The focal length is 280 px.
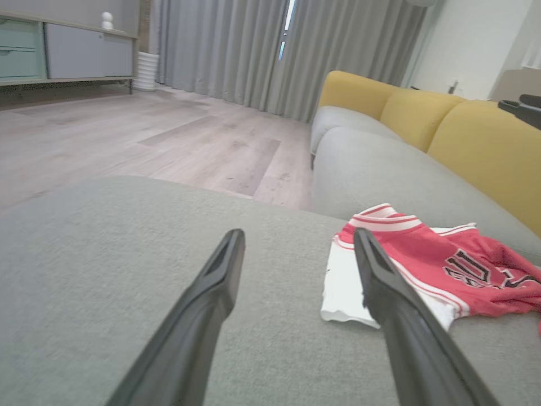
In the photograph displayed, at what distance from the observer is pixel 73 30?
72.85 inches

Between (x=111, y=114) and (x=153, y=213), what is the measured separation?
197.1cm

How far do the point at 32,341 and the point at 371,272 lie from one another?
210 mm

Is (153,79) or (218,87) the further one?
(218,87)

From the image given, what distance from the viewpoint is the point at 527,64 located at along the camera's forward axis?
1.381 metres

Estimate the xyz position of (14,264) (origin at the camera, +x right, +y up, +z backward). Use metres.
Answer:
(-0.205, -0.050, -0.229)

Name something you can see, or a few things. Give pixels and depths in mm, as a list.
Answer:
- garment [472, 270]: 317 mm

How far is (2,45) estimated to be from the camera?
1466 millimetres

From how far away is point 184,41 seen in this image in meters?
3.388

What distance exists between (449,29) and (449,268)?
2.838 m

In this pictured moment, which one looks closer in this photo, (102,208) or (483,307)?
(483,307)

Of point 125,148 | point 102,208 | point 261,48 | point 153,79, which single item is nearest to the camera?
point 102,208

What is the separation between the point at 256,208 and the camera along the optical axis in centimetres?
39.4

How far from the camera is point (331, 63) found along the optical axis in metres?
3.248

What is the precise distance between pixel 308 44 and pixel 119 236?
138.84 inches

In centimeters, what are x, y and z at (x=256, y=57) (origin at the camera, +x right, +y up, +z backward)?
(-15.9, 172.5, -335.3)

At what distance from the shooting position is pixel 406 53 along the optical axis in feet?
10.115

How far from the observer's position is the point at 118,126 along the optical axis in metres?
1.759
